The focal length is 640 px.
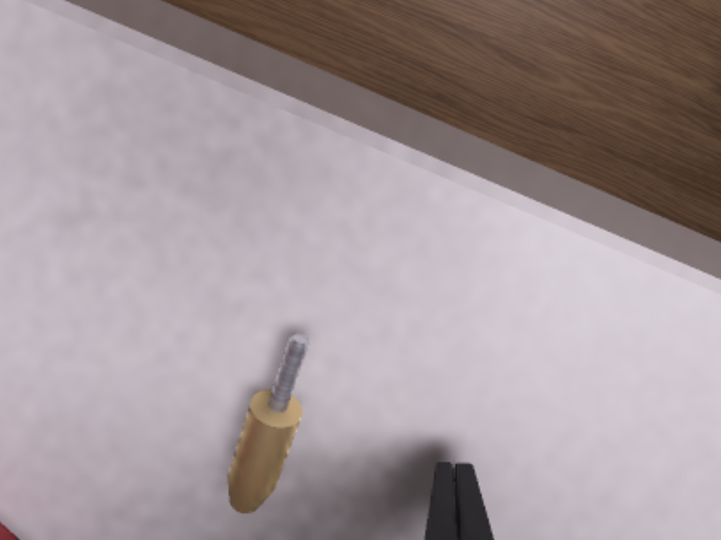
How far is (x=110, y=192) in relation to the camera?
118 mm

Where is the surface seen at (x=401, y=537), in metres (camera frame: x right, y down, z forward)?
(0.010, 0.063, 0.151)

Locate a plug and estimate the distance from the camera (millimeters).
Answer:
(268, 434), 126 millimeters

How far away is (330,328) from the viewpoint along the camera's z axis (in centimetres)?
12.6

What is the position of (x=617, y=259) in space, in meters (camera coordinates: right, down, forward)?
(0.046, -0.002, 0.111)

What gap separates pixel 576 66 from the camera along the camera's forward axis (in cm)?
91.4

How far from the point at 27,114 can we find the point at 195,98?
30 millimetres

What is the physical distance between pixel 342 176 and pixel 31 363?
8.1 centimetres

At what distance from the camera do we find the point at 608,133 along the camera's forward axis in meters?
0.953

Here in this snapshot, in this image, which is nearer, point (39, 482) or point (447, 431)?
point (447, 431)

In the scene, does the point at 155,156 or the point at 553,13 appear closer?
the point at 155,156

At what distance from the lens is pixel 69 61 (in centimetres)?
10.7

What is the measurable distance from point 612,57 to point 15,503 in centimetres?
94.1

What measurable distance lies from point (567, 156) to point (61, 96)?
37.66 inches

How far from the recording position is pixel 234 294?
4.91 inches

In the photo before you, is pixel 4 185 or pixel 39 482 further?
pixel 39 482

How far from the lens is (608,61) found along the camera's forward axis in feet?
2.969

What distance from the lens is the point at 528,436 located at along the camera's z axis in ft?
0.433
